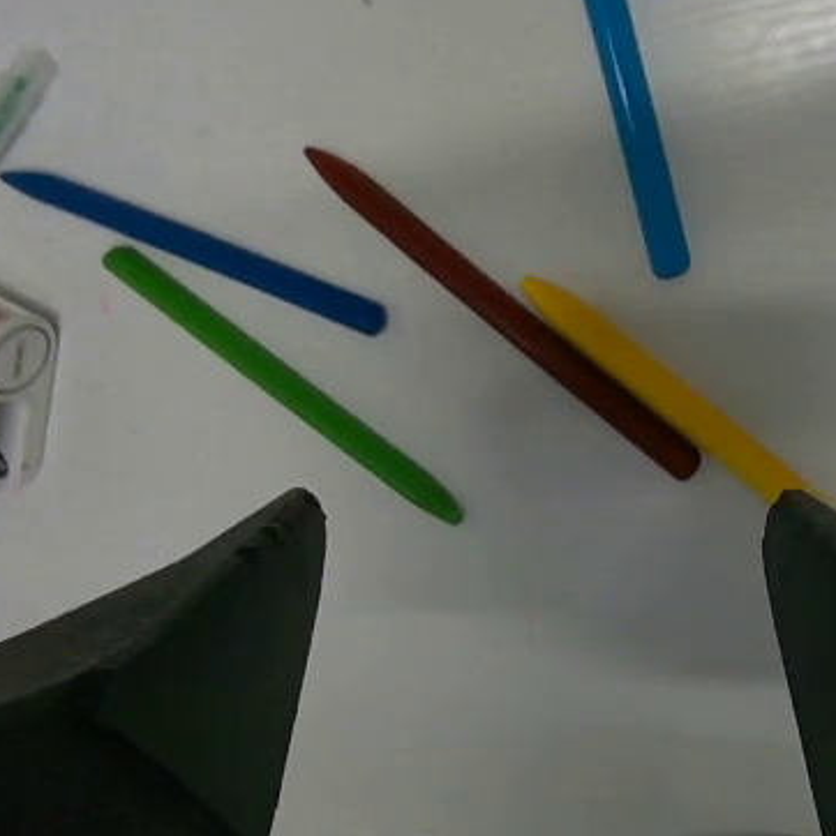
Listing them right to left as the camera sees them, which should I name first, the green pen near (123, 262) or the yellow pen near (571, 315)? the yellow pen
In the camera image, is it false that the yellow pen near (571, 315) isn't on the dark blue pen near (118, 215)'s right? yes
If you kept only the pixel columns with index above width / 2, would the dark blue pen near (118, 215) still be visible? no
A stop to keep the green pen near (123, 262) from being shoved away by the gripper should go on which side of the green pen near (123, 262), left or right, in the camera's view? left
